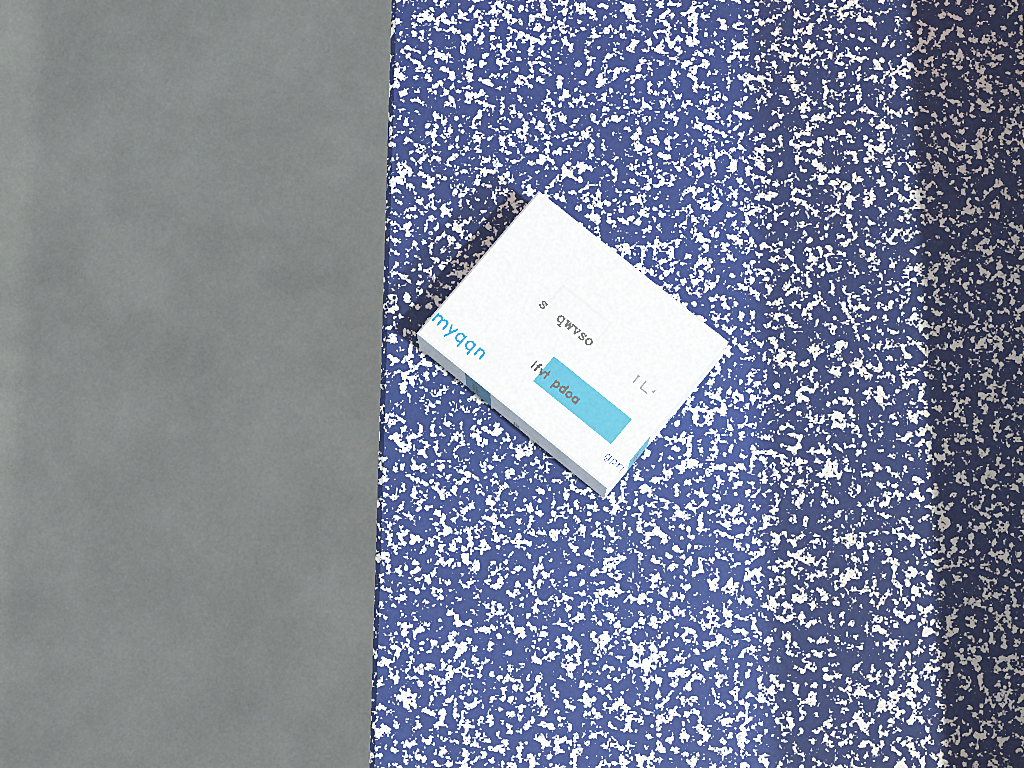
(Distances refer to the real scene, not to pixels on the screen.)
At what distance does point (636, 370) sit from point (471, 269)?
70mm

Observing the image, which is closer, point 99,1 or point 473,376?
point 473,376

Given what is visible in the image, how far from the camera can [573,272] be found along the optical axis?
830 mm

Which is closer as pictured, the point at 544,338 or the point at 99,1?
the point at 544,338

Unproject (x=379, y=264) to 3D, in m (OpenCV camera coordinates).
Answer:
(-0.090, -0.081, 1.556)

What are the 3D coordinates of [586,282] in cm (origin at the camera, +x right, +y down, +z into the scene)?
(2.7, -3.7, 82.9)

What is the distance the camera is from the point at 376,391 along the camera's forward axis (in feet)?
5.049

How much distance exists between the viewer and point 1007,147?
86.6 cm

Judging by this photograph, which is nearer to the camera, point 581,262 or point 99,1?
point 581,262

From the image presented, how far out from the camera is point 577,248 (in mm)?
832

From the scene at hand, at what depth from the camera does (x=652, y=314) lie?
0.827 meters

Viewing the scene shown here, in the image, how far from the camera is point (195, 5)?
159.4 centimetres

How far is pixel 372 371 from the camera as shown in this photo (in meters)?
1.542

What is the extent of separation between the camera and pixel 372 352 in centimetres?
154.4

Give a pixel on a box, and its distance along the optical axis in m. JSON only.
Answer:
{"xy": [571, 344], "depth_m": 0.825}

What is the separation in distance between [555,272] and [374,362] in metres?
0.721

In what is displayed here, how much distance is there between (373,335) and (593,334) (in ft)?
2.400

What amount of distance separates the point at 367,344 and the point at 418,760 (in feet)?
2.443
